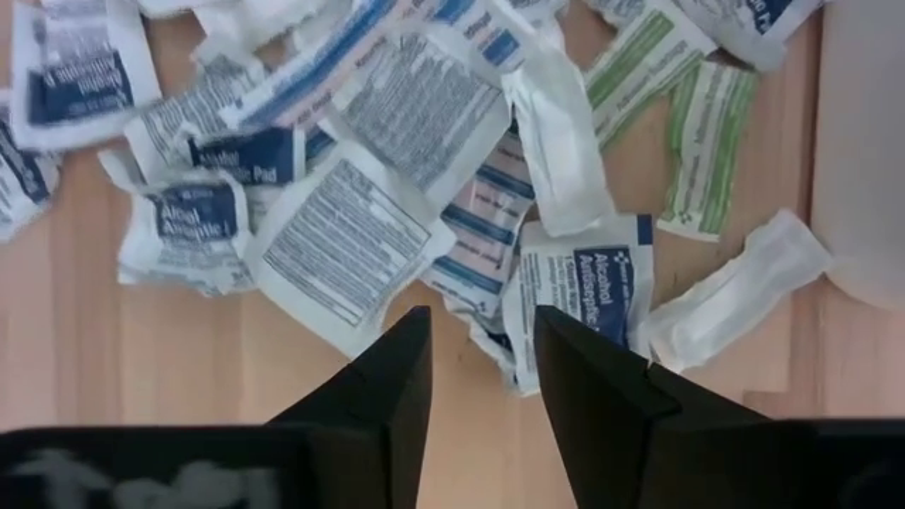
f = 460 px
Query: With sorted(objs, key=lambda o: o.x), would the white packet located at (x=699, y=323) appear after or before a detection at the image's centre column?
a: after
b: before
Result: a
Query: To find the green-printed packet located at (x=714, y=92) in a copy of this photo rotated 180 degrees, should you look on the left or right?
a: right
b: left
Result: b
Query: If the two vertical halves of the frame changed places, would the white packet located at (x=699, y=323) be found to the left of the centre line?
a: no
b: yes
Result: b
